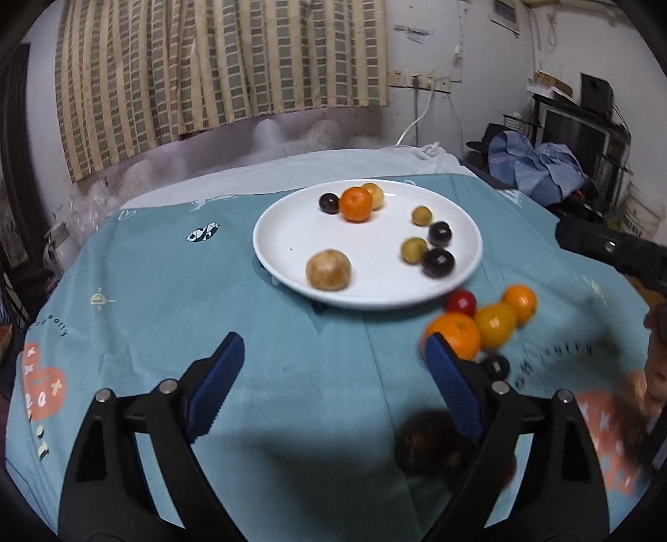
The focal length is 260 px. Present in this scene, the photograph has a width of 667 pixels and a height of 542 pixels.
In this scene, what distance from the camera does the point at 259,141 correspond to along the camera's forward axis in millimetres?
948

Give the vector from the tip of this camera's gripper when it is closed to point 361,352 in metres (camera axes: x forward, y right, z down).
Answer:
(0.059, 0.022, 0.033)

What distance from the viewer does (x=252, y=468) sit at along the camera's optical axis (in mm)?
120

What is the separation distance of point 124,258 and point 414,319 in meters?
0.410

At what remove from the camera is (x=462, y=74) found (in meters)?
0.903

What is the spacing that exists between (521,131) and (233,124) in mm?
1438

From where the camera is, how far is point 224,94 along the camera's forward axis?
0.690 meters

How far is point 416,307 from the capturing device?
220 mm

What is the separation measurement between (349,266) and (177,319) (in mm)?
179

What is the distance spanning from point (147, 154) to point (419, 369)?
1.209m

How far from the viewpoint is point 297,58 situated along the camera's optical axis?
2.298 ft

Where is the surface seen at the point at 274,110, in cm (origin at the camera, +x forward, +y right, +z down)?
(81.5, -21.9, -57.4)

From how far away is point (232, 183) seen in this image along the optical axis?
1.650 feet

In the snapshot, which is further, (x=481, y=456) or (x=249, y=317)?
(x=249, y=317)

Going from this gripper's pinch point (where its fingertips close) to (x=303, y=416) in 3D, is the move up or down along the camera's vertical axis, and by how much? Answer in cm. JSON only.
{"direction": "down", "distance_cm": 6.8}

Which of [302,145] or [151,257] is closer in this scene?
[151,257]

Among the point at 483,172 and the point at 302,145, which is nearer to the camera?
the point at 483,172

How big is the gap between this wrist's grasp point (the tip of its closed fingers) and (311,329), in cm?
8.2

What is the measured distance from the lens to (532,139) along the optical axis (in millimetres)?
1018

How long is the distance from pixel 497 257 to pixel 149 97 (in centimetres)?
111.5

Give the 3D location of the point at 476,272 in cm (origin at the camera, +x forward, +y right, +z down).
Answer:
(25.0, 15.6, 0.8)

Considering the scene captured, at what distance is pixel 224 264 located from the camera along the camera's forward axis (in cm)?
27.9

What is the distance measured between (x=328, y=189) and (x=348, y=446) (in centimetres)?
33.1

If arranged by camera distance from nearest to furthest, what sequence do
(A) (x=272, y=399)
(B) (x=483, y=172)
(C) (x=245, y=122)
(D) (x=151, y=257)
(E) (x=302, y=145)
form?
(A) (x=272, y=399), (D) (x=151, y=257), (B) (x=483, y=172), (C) (x=245, y=122), (E) (x=302, y=145)

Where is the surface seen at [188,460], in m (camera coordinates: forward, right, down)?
(0.039, -0.034, 0.046)

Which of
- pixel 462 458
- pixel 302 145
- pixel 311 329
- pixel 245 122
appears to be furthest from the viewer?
pixel 302 145

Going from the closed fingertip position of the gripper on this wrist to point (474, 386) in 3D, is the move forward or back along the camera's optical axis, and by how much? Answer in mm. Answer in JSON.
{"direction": "back", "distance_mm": 61}
